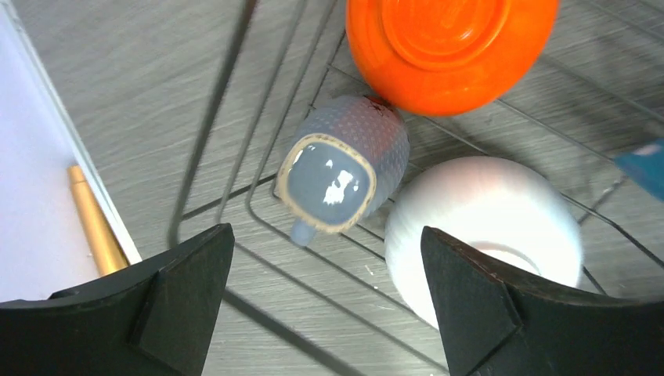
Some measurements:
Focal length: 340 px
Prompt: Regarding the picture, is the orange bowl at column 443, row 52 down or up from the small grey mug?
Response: up

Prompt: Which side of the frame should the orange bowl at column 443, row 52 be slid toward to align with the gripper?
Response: left

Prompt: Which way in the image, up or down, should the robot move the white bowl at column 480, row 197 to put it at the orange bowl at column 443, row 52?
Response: up

